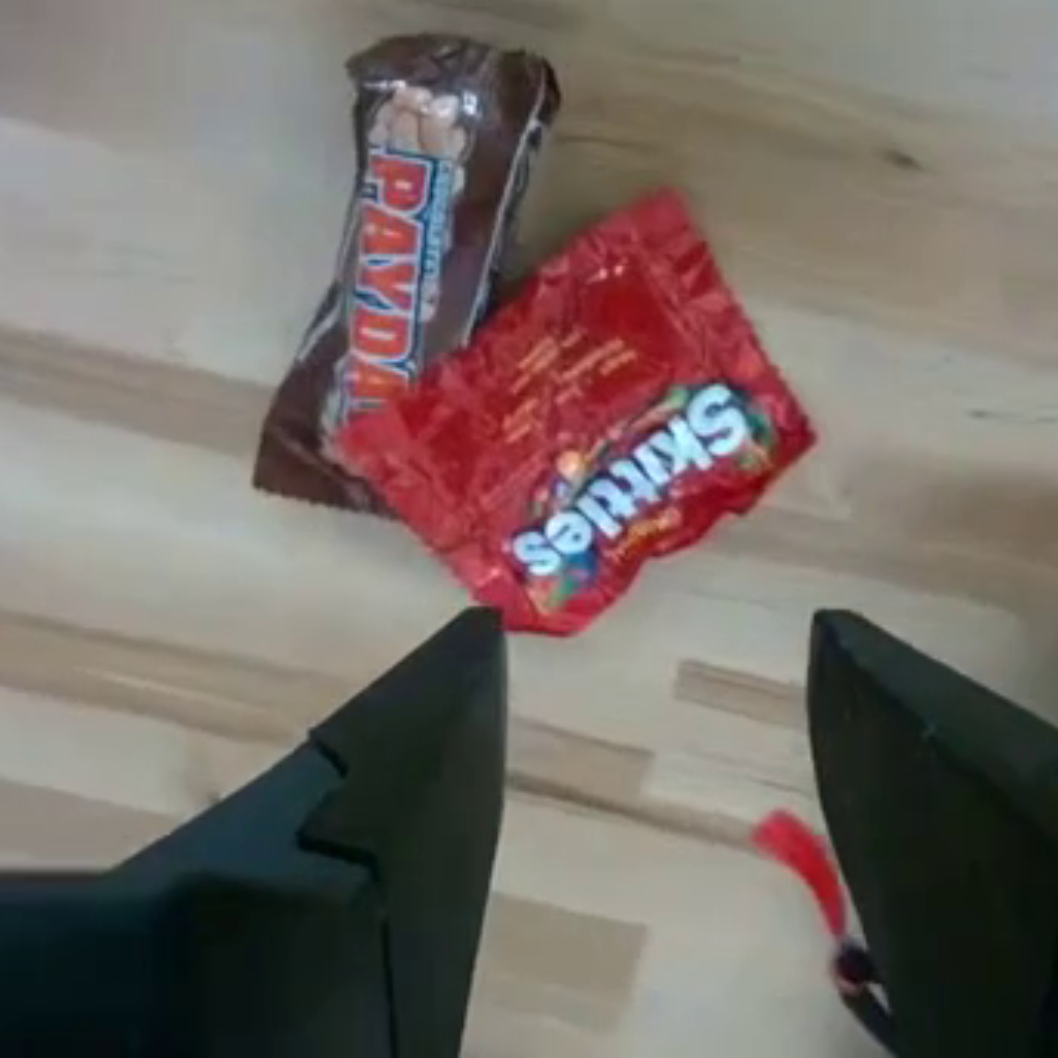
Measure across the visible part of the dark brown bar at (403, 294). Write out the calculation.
Actual span ≈ 9.8 cm
Opposite edges: (352, 512), (464, 37)
Span in the image = √((464 - 352)² + (512 - 37)²) = 488 px
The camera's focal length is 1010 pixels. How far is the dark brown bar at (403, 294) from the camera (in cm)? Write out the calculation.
Depth = focal length × actual span / span in the image = 1010 × 9.8 / 488 = 20.3 cm
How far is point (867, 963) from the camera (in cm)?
27.1
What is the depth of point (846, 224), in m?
0.200
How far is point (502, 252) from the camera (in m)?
0.190
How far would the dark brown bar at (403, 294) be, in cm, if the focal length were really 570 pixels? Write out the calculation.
Depth = focal length × actual span / span in the image = 570 × 9.8 / 488 = 11.4 cm
